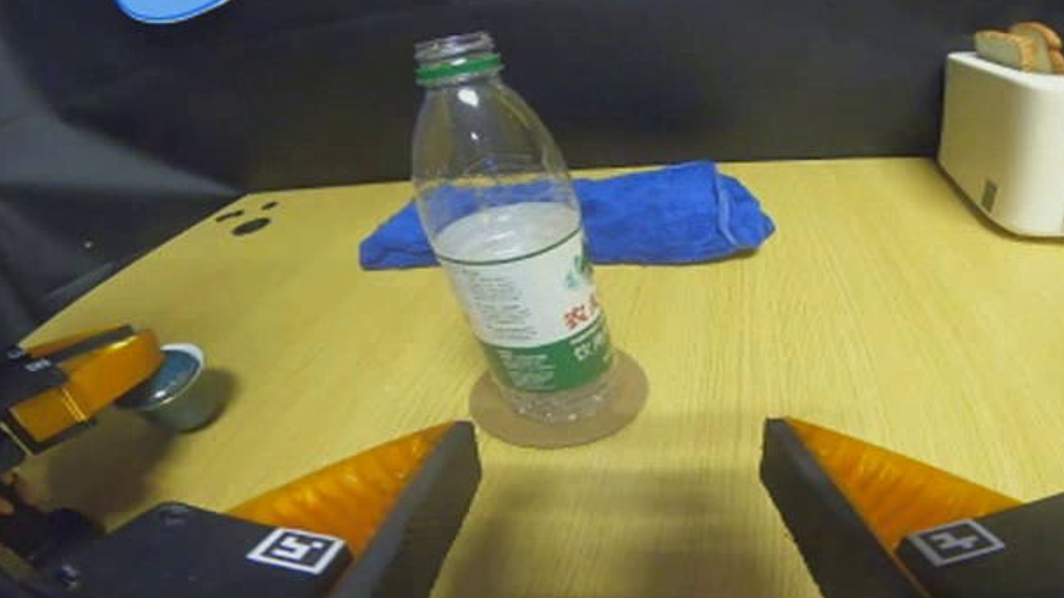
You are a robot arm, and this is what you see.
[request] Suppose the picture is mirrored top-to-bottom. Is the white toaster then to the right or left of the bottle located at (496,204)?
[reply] Right
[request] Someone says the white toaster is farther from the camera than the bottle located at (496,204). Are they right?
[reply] Yes
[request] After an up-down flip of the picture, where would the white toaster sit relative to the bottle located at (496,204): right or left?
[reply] Right
